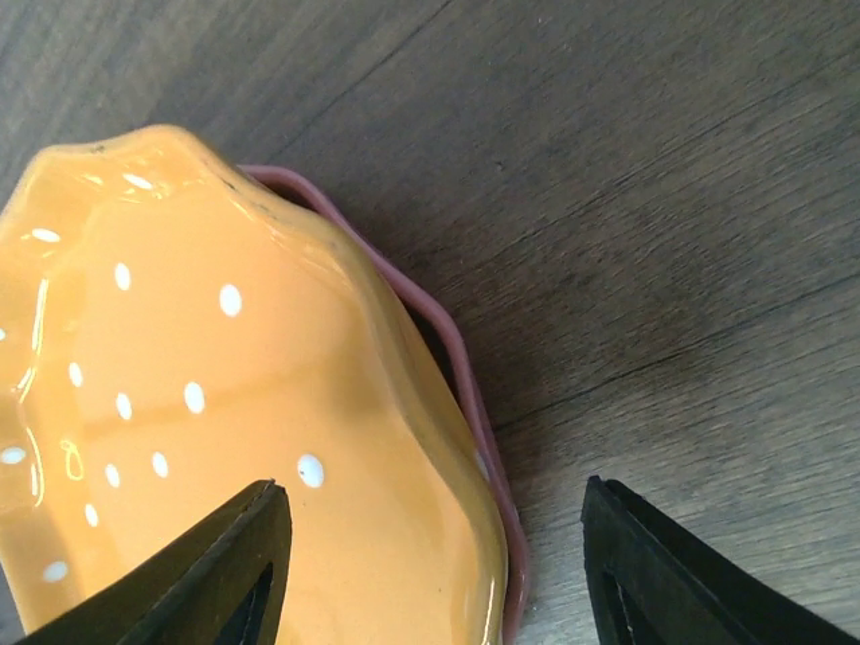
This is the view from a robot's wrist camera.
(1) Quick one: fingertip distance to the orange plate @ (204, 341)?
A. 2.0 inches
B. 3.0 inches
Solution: B
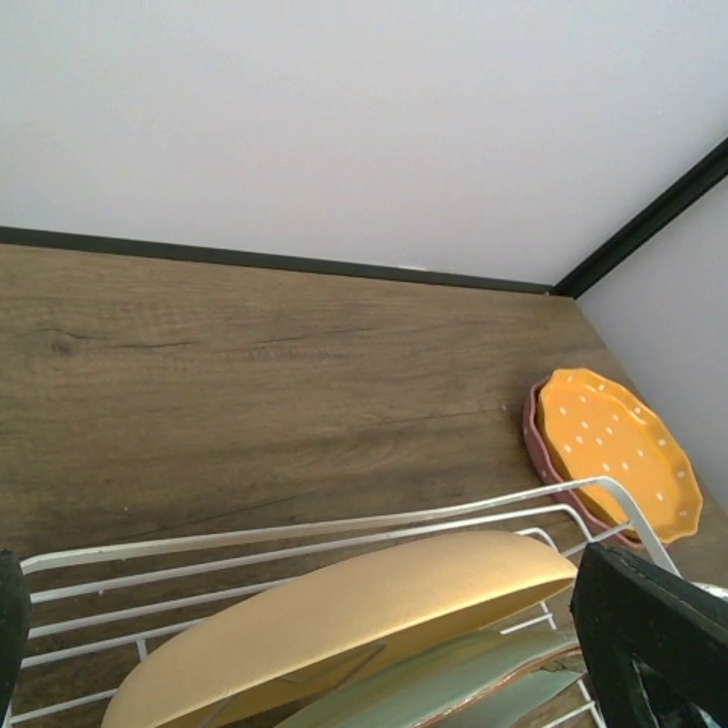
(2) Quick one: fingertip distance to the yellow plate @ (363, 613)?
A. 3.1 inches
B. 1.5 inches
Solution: A
